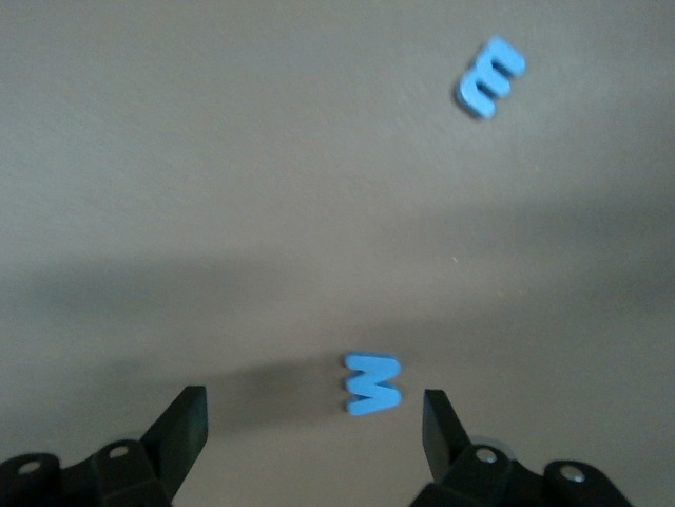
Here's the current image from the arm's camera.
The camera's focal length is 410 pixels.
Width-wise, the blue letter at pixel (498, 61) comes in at 2.3 cm.
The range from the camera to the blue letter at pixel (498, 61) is 22.0 cm.
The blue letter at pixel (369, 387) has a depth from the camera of 24.2 cm.
